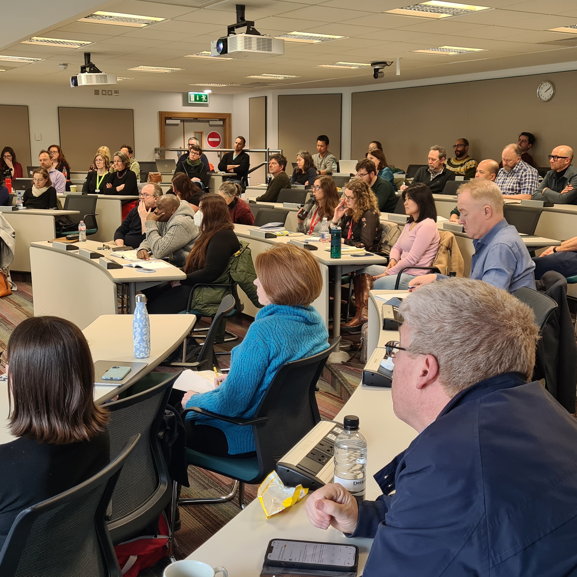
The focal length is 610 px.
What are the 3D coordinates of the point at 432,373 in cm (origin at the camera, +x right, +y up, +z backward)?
(26, -15, -110)

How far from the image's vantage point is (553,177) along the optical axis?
7.18m

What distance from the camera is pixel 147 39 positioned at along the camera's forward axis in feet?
24.9

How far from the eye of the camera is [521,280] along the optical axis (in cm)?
312

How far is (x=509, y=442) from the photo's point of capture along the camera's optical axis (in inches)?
36.9

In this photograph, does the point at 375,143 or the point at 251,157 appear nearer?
the point at 375,143

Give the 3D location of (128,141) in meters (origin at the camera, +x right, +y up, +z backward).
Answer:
(-3.98, 3.65, -15.22)

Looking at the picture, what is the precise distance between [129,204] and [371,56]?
13.4 feet

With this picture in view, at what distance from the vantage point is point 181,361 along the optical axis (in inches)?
155

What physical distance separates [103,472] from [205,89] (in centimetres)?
1461

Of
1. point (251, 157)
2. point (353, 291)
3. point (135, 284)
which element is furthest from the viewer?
point (251, 157)

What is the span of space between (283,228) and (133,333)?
348 centimetres

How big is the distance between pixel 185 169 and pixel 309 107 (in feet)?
16.7

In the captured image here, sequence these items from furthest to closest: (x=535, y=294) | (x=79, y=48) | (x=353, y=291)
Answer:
1. (x=79, y=48)
2. (x=353, y=291)
3. (x=535, y=294)

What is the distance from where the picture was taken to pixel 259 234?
219 inches

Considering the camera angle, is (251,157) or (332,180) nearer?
(332,180)

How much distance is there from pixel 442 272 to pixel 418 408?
143 inches

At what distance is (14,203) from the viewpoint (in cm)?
838

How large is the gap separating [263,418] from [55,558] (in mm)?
861

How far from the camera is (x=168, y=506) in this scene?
2441mm

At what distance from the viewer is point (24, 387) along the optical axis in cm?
152

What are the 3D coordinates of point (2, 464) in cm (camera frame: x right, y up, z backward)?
(-65, -40, -140)

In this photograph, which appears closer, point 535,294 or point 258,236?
point 535,294
